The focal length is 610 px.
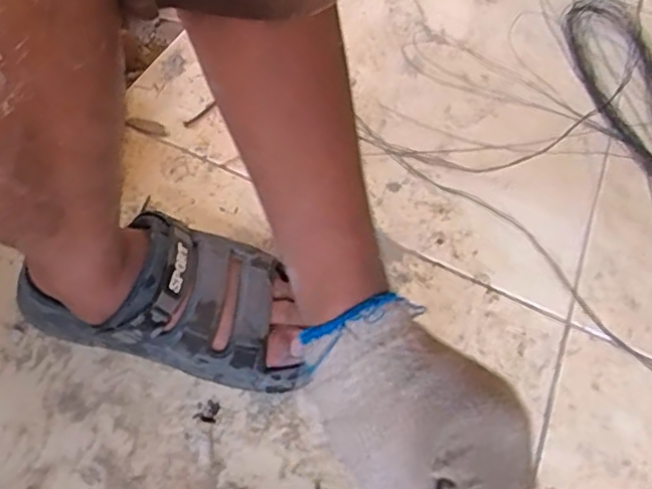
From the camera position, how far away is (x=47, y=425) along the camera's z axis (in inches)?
18.59

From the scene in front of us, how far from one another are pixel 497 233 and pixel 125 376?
0.363 m

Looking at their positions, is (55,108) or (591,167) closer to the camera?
(55,108)

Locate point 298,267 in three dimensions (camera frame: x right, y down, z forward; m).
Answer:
(-0.015, 0.010, 0.309)

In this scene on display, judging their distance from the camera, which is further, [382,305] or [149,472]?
[149,472]

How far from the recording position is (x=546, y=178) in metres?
0.657

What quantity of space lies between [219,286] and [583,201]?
0.375m

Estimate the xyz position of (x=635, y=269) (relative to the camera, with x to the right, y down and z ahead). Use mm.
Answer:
(278, 16, 620)

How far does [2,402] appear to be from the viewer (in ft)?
1.566

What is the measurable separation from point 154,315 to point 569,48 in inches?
23.41

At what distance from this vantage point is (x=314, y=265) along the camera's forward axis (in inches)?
12.00

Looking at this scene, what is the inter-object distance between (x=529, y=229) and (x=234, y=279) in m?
0.292

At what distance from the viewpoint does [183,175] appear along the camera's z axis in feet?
2.007

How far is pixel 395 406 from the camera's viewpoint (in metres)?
0.292

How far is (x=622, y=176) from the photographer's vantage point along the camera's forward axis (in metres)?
0.664

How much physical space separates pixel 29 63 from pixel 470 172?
53.0 centimetres

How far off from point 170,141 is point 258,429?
0.304 metres

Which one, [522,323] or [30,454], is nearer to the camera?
[30,454]

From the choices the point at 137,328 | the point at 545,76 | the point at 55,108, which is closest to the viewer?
the point at 55,108

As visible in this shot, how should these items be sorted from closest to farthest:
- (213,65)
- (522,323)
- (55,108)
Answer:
(55,108) < (213,65) < (522,323)

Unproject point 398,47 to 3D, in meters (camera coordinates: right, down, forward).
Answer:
(0.087, -0.238, 0.727)

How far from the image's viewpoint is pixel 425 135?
67.0 centimetres

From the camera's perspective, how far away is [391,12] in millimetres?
764
